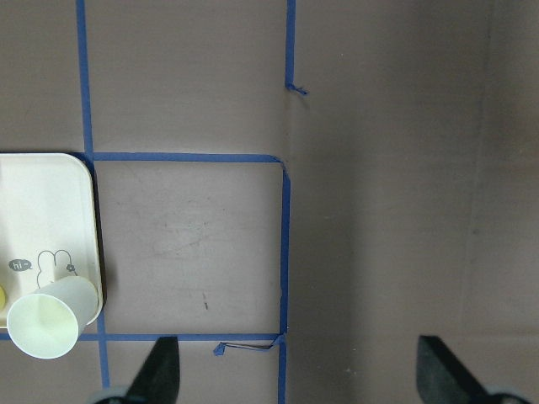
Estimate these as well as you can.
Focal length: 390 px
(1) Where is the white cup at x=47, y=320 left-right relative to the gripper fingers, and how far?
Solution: 28.9 centimetres left
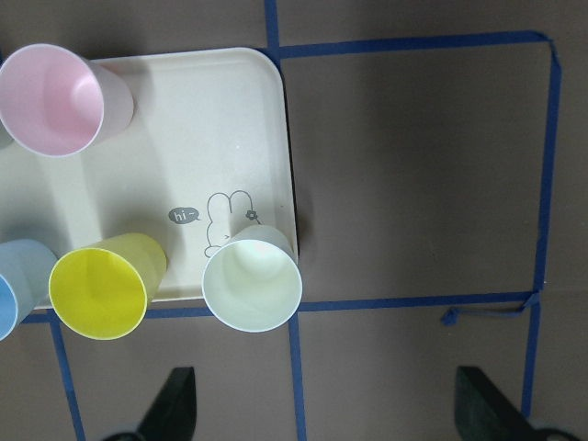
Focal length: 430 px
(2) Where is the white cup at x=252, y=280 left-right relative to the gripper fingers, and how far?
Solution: 5.7 centimetres left
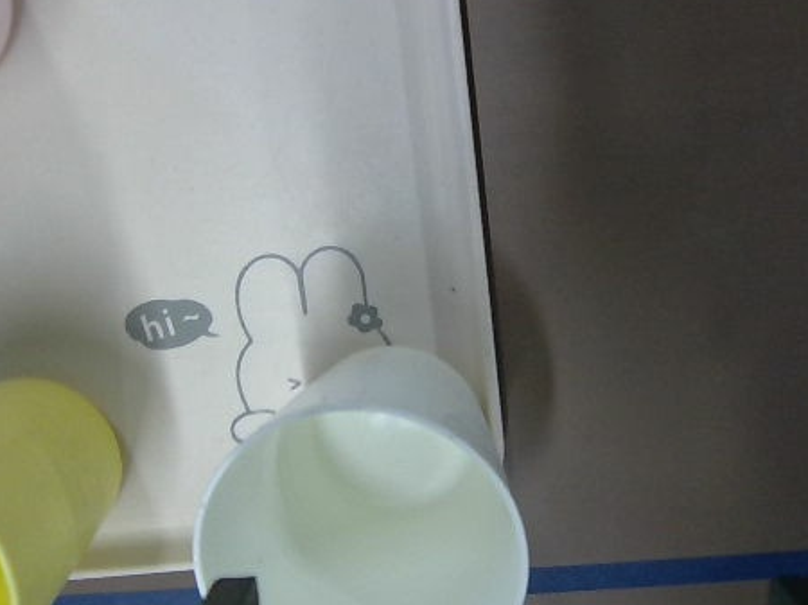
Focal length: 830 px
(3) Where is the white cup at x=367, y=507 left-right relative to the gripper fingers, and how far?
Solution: 4.3 centimetres left
